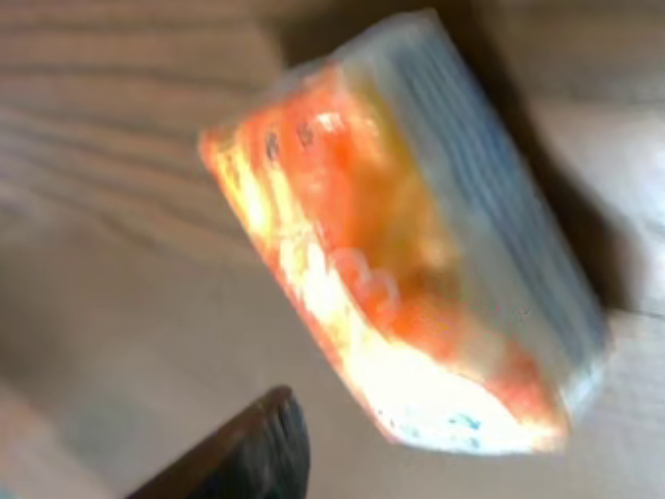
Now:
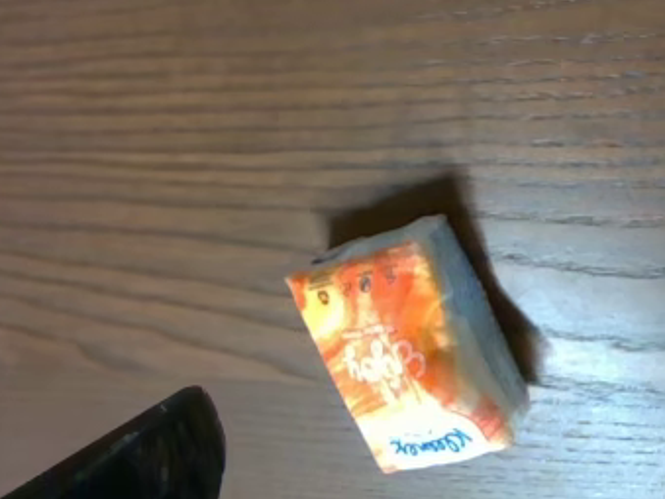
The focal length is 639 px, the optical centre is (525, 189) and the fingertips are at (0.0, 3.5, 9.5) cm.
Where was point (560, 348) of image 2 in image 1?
out of view
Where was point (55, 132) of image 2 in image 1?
out of view
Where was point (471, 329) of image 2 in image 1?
[493, 225]
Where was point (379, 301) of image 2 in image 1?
[296, 178]
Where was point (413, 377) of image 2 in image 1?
[373, 312]
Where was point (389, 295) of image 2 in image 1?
[309, 168]
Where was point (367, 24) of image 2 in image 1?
out of view
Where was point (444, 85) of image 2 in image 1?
out of view
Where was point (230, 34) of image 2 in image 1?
out of view
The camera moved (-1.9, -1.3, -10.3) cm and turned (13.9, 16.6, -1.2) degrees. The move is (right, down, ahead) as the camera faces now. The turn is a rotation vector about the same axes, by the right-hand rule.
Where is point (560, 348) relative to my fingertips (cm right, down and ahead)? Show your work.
Match in image 1: out of view, so can't triangulate
Depth by eye ≈ 21.3 cm
Right of the camera = (x − centre x) × depth ÷ focal length = (560 − 525) × 21.3 ÷ 639 = 1.2 cm
Down from the camera = (y − centre y) × depth ÷ focal length = (348 − 189) × 21.3 ÷ 639 = 5.3 cm
From the fingertips = (right, down, depth) − fingertips = (1.2, 5.3, 21.3) − (0.0, 3.5, 9.5) = (1.2, 1.8, 11.8) cm
Between the fingers? no
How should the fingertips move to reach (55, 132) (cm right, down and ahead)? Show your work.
Match in image 1: out of view, so can't triangulate
Depth by eye ≈ 23.3 cm
Right of the camera ≈ -17.4 cm
Down from the camera ≈ -2.1 cm
From the fingertips = (right, down, depth) − fingertips = (-17.4, -2.1, 23.3) − (0.0, 3.5, 9.5) = (-17.4, -5.6, 13.8) cm
Between the fingers? no
